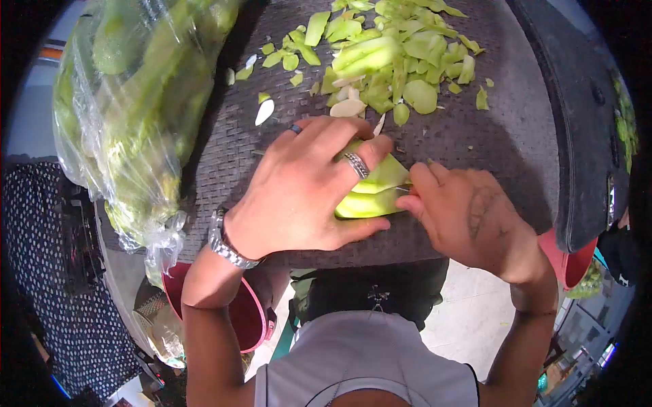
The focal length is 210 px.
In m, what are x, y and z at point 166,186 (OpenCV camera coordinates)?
(-0.215, -0.021, 0.225)

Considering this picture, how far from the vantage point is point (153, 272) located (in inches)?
35.63

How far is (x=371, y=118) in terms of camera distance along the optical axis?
0.251m

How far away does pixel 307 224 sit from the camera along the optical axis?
0.168 m

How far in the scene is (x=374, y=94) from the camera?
0.748 feet

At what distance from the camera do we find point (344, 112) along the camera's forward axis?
248mm

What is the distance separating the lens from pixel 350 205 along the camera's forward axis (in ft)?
0.583

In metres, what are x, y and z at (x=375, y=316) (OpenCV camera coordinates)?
(0.097, 0.222, 0.356)

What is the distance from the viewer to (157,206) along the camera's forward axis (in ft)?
0.753

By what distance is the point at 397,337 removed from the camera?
0.927 feet

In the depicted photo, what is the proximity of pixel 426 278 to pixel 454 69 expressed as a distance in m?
0.457

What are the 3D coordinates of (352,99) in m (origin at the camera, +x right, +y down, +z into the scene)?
(0.035, -0.130, 0.241)

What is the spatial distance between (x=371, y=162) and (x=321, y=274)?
38.0 cm

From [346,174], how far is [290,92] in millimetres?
185

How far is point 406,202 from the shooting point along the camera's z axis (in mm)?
200
